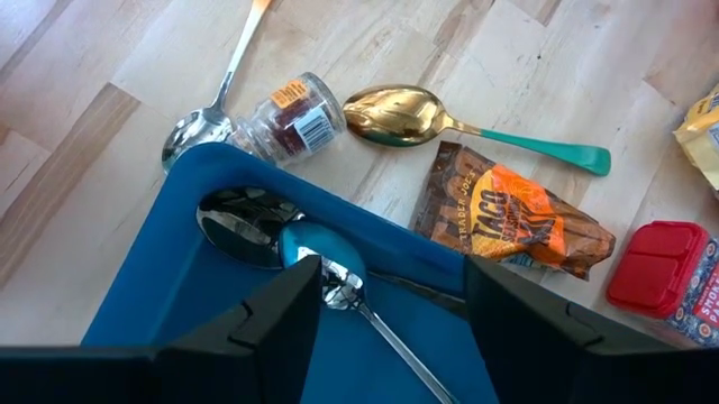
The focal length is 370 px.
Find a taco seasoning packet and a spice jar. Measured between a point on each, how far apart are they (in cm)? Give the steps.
Taco seasoning packet: pixel (490, 214), depth ≈ 23.2 cm
Spice jar: pixel (296, 122), depth ≈ 19.2 cm
Gap across the image ≈ 12.7 cm
Depth gap = 23.2 - 19.2 = 4.0 cm
Distance = sqrt(gap across the image^2 + depth gap^2) = sqrt(12.7^2 + 4.0^2) = 13.3 cm
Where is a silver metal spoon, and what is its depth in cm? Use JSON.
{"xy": [206, 127], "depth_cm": 20.5}
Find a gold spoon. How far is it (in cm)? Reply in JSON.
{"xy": [398, 117], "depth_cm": 22.9}
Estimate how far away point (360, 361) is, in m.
0.229
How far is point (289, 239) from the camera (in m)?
0.186
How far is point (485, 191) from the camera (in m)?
0.238
